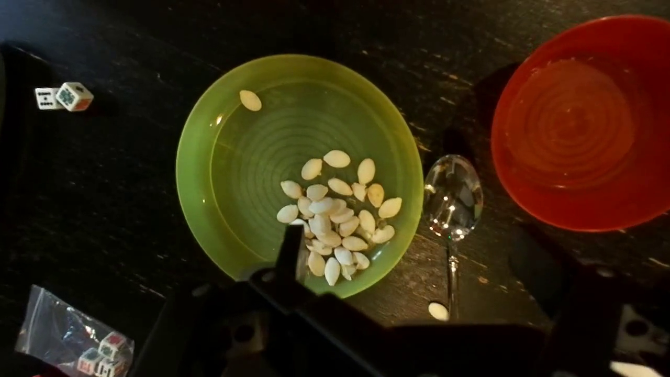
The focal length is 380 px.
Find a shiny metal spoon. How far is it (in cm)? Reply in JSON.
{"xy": [452, 187], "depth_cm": 25.9}
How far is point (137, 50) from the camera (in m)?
0.297
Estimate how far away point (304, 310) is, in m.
0.092
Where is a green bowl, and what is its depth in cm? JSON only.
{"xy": [245, 151], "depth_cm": 29.6}
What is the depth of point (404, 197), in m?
0.281
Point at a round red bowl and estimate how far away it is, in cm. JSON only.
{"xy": [620, 197], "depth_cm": 24.2}
